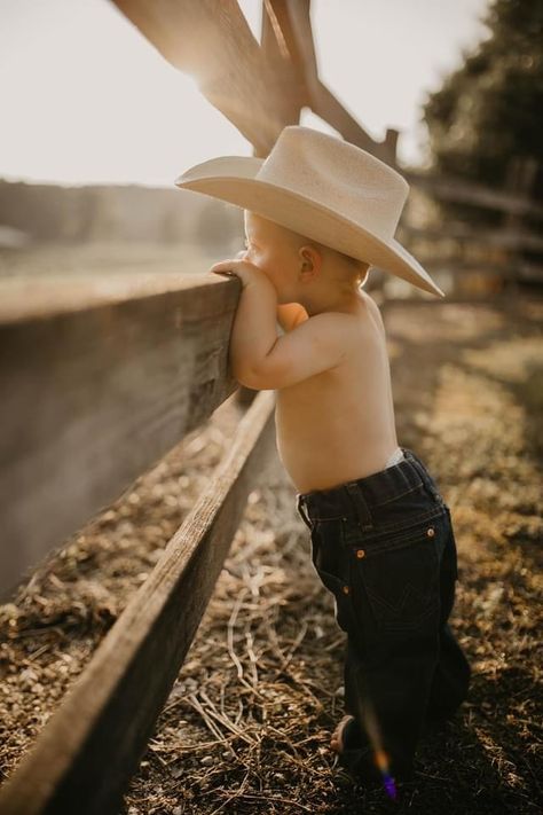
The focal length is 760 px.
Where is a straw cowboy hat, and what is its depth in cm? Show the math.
Position in the image: (320, 196)
Edge pixels: (196, 164), (443, 292)
Apparent span = sqrt((443 - 196)^2 + (292 - 164)^2) = 278 px
Real span ≈ 32.1 cm
Depth = focal length * real span / apparent span = 760 * 32.1 / 278 = 87.8 cm
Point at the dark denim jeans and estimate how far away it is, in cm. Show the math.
Position in the image: (390, 608)
Edge pixels: (380, 472), (403, 777)
Apparent span = sqrt((403 - 380)^2 + (777 - 472)^2) = 306 px
Real span ≈ 40.1 cm
Depth = focal length * real span / apparent span = 760 * 40.1 / 306 = 99.6 cm
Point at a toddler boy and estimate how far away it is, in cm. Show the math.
Position in the image: (345, 429)
Edge pixels: (285, 131), (409, 777)
Apparent span = sqrt((409 - 285)^2 + (777 - 131)^2) = 658 px
Real span ≈ 84.7 cm
Depth = focal length * real span / apparent span = 760 * 84.7 / 658 = 97.8 cm
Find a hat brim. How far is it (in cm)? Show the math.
Position in the image: (303, 216)
Edge pixels: (195, 165), (442, 291)
Apparent span = sqrt((442 - 195)^2 + (291 - 165)^2) = 277 px
Real span ≈ 31.3 cm
Depth = focal length * real span / apparent span = 760 * 31.3 / 277 = 85.9 cm
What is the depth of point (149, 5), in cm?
73.8
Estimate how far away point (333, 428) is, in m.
0.977
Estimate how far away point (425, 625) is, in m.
1.008
